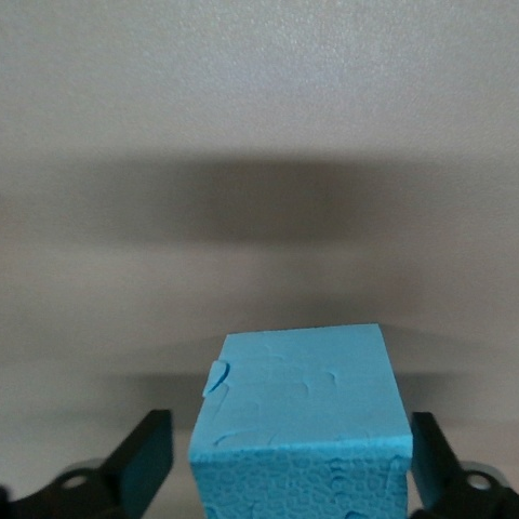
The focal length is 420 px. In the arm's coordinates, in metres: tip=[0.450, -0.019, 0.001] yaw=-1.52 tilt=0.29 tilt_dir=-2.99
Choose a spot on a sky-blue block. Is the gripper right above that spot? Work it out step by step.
Sky-blue block: pixel (302, 435)
Spot straight below the gripper: (293, 403)
Error right in the image: about 0.005 m
Error up in the image: about 0.039 m (measured parallel to the ground, though from here the point appears below the landing spot)
Image right, in the arm's axes = (cos(yaw), sin(yaw)) = (cos(-1.52), sin(-1.52)) = (0.051, -0.999)
Image up, in the arm's axes = (-sin(yaw), cos(yaw)) = (0.999, 0.051)
Move = error right * image right + error up * image up = 0.005 * (0.051, -0.999) + 0.039 * (0.999, 0.051) = (0.039, -0.003) m
Goal = tip + move = (0.450, -0.019) + (0.039, -0.003) = (0.489, -0.022) m
Length of the move = sqrt(0.039^2 + (-0.003)^2) = 0.039 m
Lined up (within 0.02 m)? 0.039 >= 0.02, so no
